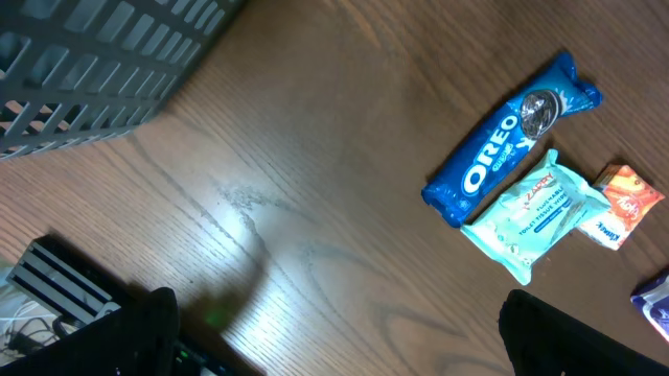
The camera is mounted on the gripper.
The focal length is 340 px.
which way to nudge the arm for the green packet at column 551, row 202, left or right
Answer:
right
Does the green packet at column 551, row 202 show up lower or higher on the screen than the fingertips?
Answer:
higher
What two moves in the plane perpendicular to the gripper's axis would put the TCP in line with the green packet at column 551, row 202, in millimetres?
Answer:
205 to the right, 81 down
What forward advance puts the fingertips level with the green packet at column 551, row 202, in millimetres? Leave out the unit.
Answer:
214
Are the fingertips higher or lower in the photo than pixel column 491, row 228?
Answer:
lower
